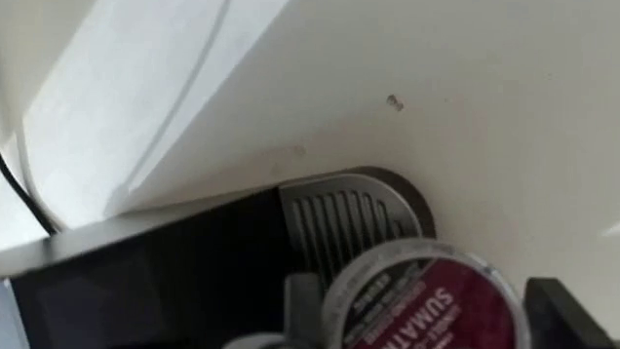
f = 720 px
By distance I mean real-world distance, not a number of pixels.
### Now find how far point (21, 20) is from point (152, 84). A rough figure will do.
~7 inches

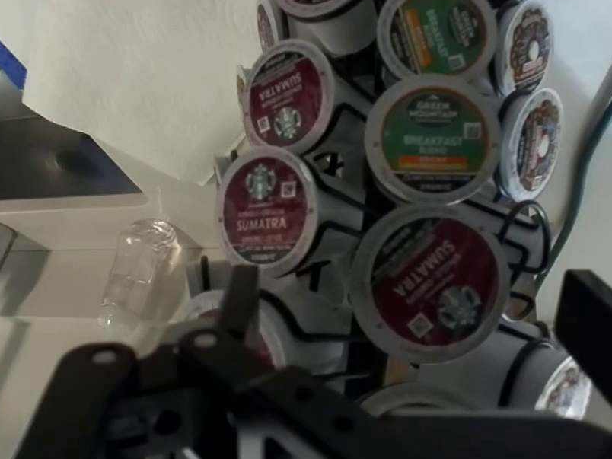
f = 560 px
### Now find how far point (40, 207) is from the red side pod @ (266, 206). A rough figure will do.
~22 inches

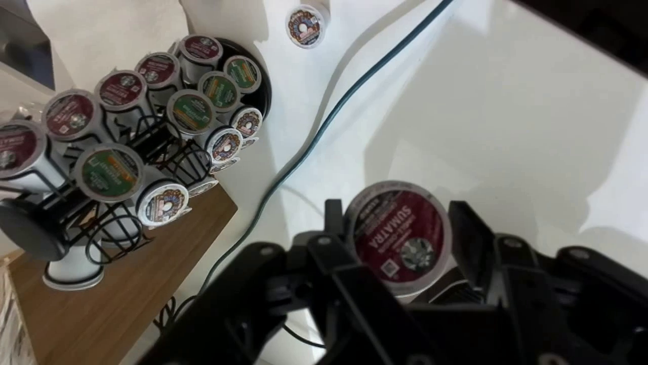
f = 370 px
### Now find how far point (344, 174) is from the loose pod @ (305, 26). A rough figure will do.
~9 inches

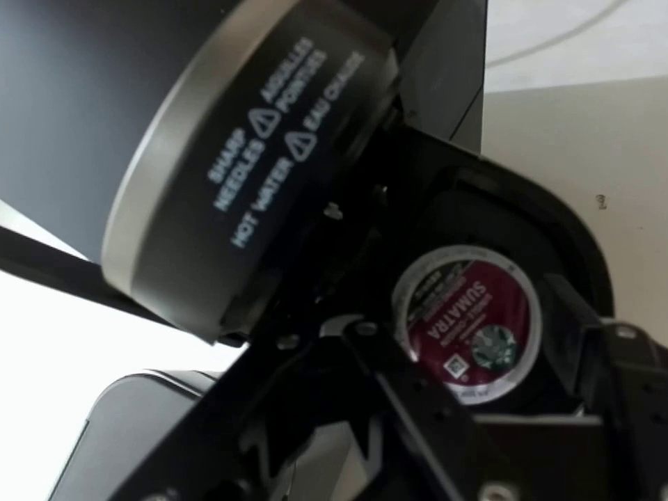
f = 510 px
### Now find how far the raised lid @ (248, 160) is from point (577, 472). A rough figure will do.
~4 inches

